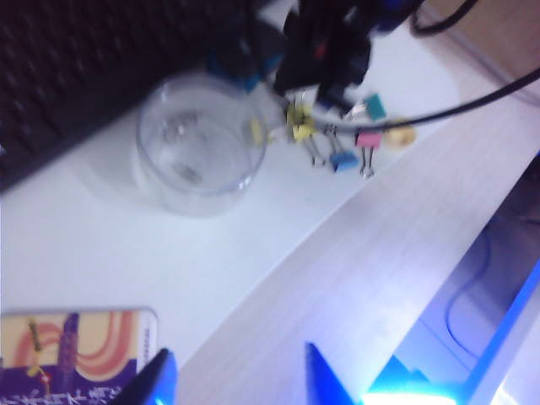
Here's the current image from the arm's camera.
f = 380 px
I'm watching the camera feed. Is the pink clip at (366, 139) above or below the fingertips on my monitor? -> Above
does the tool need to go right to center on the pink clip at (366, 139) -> Yes
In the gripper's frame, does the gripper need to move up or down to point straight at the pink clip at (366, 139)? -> Down
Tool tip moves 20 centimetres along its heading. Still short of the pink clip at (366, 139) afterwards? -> Yes
